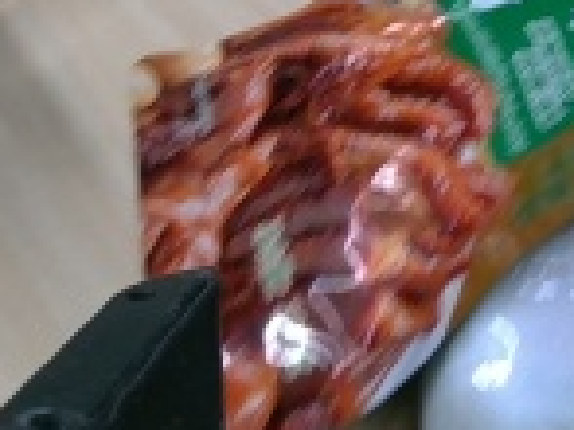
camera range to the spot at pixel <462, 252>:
189mm
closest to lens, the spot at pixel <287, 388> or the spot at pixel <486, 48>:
the spot at pixel <287, 388>
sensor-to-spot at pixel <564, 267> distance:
157mm
